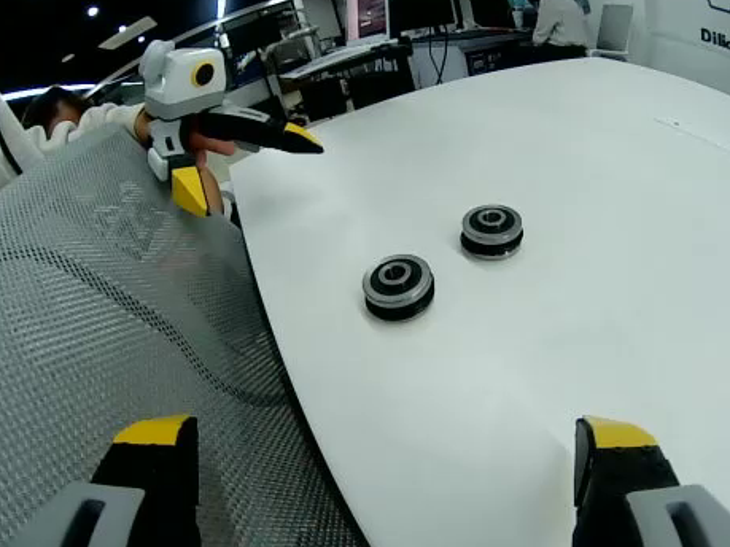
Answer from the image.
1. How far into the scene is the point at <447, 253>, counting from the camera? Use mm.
Estimated at 227 mm.
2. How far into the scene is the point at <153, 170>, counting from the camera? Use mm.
Estimated at 250 mm.
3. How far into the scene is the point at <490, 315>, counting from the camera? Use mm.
Estimated at 178 mm.
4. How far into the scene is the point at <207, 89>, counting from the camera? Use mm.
Estimated at 250 mm.
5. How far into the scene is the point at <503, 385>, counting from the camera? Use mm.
Estimated at 146 mm.
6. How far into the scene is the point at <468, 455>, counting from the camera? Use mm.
Estimated at 126 mm.
